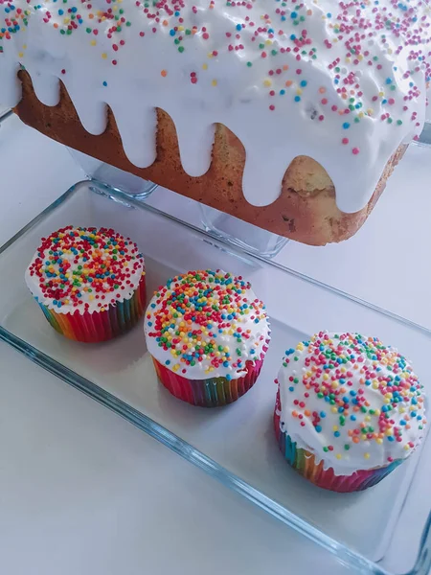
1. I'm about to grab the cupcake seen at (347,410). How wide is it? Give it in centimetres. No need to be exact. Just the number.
7
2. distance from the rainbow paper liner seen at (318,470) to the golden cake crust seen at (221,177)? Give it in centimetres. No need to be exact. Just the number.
16
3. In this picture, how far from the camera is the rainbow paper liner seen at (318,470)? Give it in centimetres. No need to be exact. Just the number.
39
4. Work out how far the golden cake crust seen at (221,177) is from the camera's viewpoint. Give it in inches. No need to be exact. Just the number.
18
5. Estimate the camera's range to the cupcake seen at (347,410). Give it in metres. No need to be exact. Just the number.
0.38
